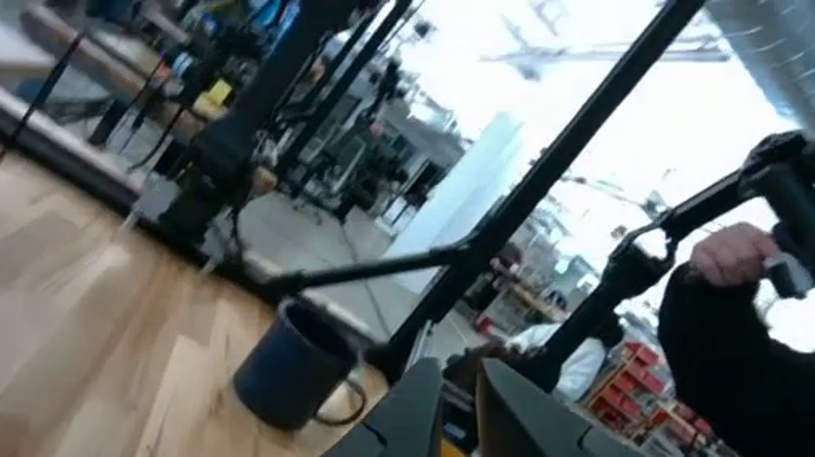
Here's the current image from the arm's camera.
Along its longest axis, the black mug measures 122 mm.
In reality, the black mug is 81 mm wide.
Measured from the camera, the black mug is 477 mm away.
